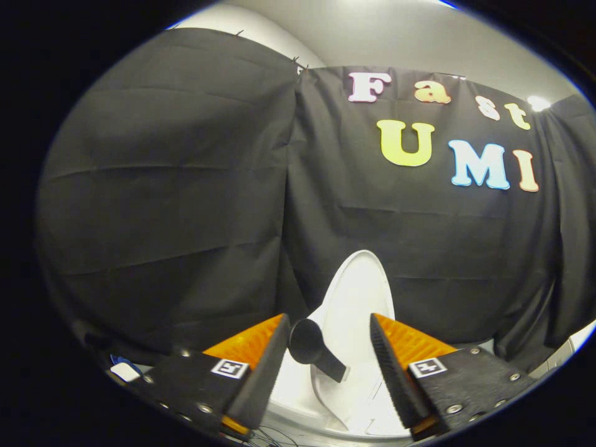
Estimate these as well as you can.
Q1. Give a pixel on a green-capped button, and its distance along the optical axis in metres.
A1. There isn't a green-capped button in this view.

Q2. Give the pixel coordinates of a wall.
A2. [179, 205]

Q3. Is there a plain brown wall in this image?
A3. nope

